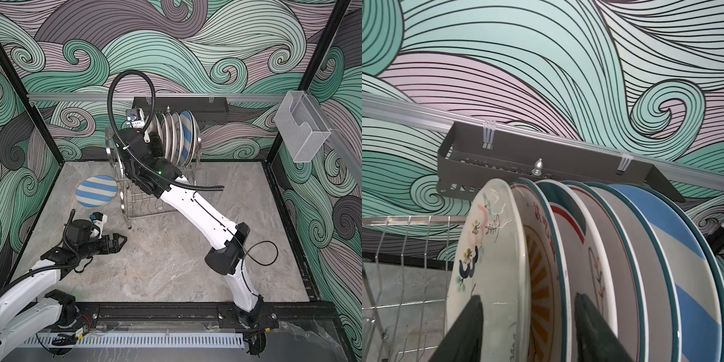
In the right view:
[INFO] camera-to-point (492, 93) distance: 39.4 cm
[INFO] camera-to-plates located at (629, 258) distance: 14.1 cm
[INFO] camera-to-point (704, 298) distance: 15.9 cm
[INFO] camera-to-point (588, 348) distance: 8.3 cm
[INFO] camera-to-point (362, 112) distance: 36.7 cm
[INFO] camera-to-point (484, 25) distance: 33.9 cm
